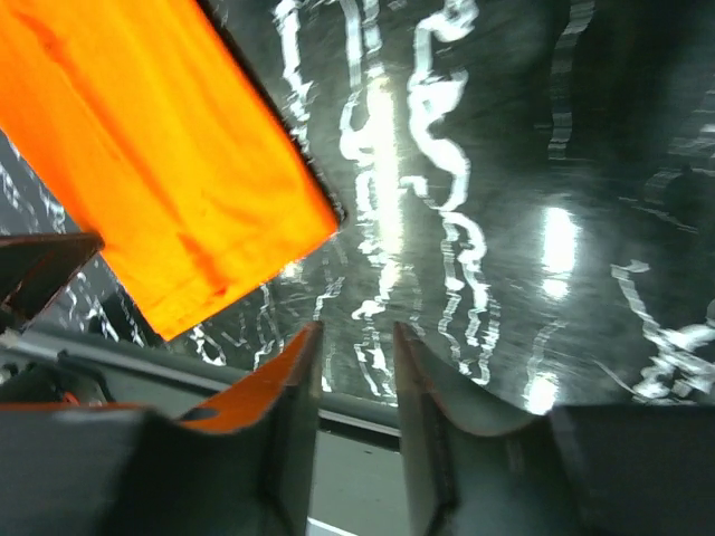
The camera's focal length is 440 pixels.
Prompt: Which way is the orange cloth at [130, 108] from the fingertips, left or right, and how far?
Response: 14.3 centimeters to the left

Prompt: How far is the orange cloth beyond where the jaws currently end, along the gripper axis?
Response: 17.3 centimeters

